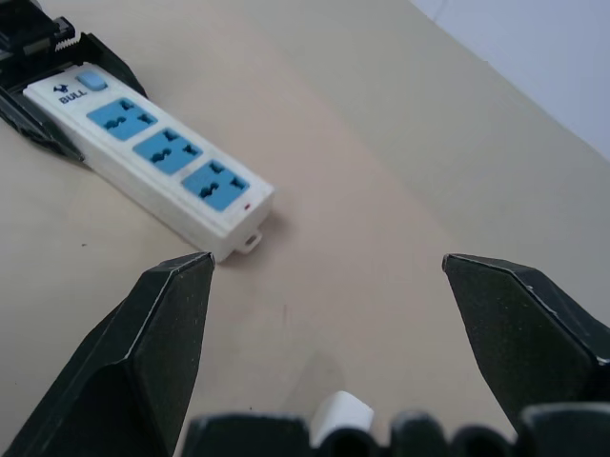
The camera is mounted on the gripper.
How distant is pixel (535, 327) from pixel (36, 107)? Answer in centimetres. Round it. Roughly 29 cm.
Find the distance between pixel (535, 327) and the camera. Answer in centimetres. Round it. Roughly 7 cm.
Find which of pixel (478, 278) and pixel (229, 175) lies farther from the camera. Pixel (229, 175).
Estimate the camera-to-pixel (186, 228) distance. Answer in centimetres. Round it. Roughly 23 cm.
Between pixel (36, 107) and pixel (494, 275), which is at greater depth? Pixel (36, 107).
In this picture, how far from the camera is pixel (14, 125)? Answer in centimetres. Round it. Roughly 25 cm.
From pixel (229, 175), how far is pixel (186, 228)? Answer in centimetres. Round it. Roughly 4 cm.
